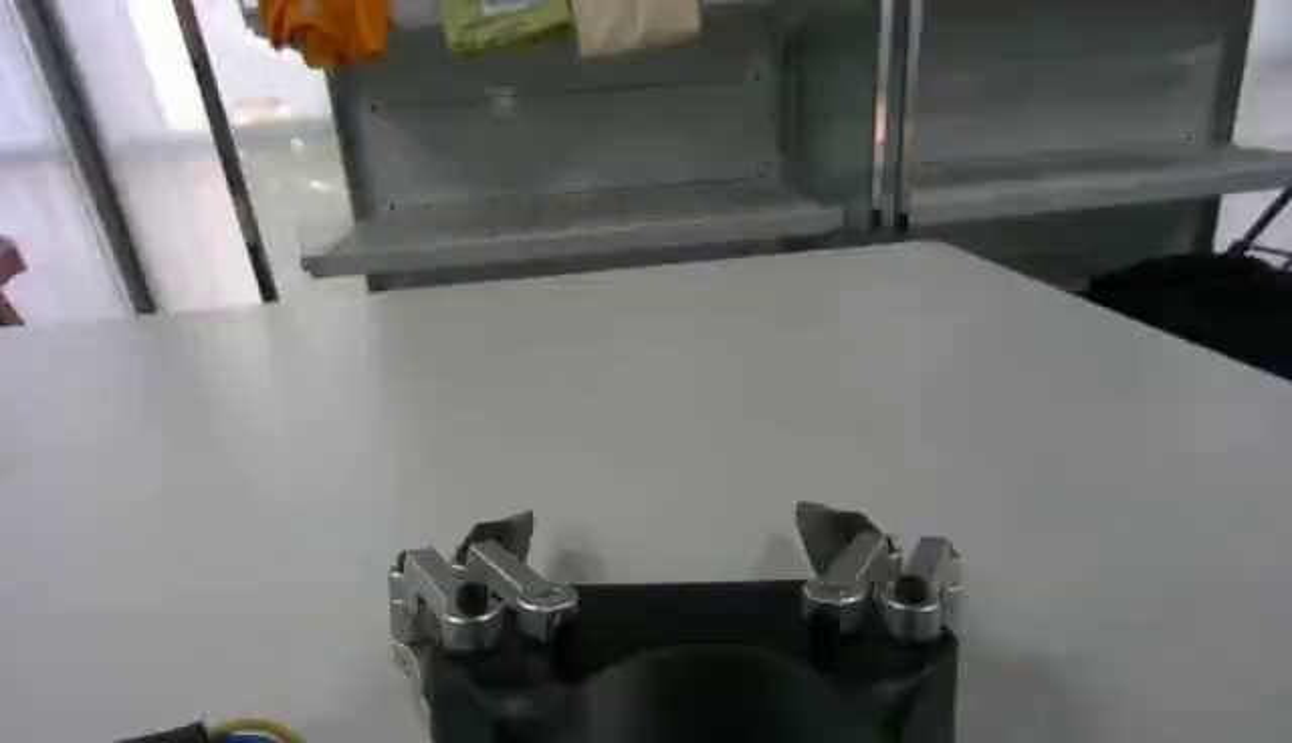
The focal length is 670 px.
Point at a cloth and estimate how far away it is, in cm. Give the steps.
Position in the image: (326, 43)
Endpoints: (267, 34), (388, 34)
Span in the image = 388 - 267 = 121 px
True span ~ 18.0 cm
Depth = focal length * true span / span in the image = 670 * 18.0 / 121 = 99.7 cm
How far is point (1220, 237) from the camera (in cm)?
159.5
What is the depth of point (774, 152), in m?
1.439
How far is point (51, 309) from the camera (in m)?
1.723
